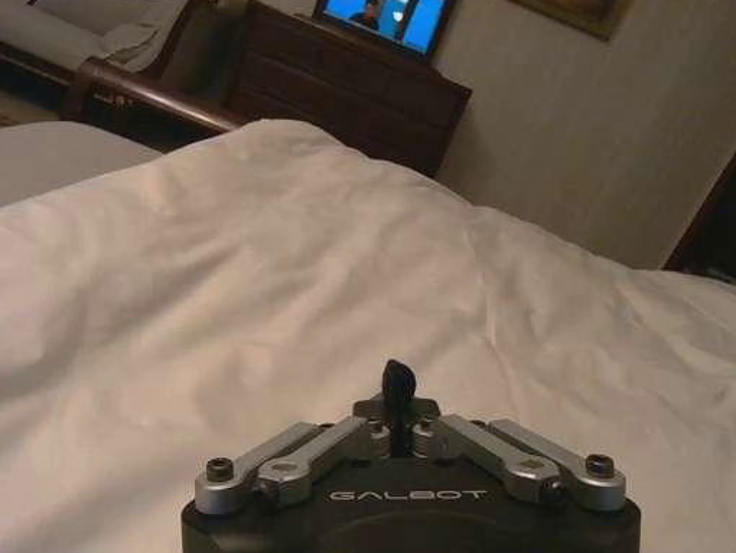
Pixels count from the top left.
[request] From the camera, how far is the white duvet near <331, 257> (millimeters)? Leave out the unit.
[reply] 665
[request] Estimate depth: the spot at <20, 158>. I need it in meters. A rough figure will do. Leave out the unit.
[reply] 1.02
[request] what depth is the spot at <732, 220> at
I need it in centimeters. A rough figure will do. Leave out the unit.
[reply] 315
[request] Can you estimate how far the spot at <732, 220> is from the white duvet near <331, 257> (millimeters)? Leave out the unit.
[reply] 3236
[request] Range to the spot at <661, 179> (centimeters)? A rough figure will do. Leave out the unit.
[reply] 333
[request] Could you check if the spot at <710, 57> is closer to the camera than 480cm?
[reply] Yes
